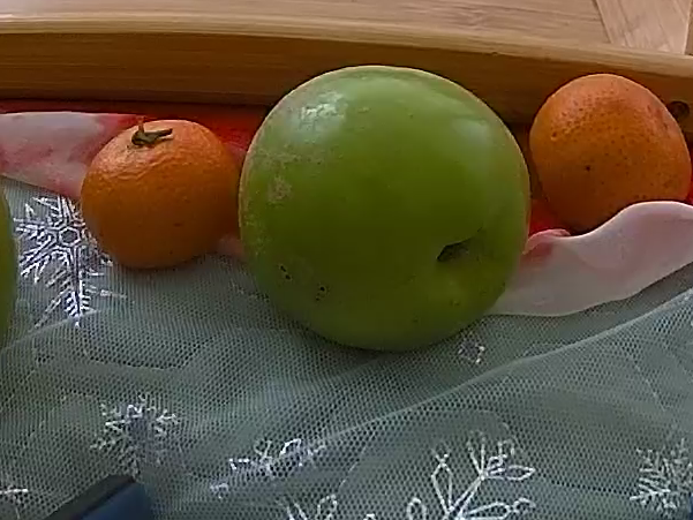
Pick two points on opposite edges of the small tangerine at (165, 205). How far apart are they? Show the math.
Actual size ~ 3.2 cm
Edge pixels: (163, 120), (167, 268)
Size in pixels = sqrt((167 - 163)**2 + (268 - 120)**2) = 148 px
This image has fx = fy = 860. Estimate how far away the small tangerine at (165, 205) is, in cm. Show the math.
Distance from the camera = focal length * actual size / size in pixels = 860 * 3.2 / 148 = 18.6 cm
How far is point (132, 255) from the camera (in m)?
0.176
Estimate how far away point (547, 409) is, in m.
0.160
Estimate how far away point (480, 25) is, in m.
0.252
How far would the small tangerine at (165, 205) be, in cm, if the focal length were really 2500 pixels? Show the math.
Distance from the camera = focal length * actual size / size in pixels = 2500 * 3.2 / 148 = 54.1 cm
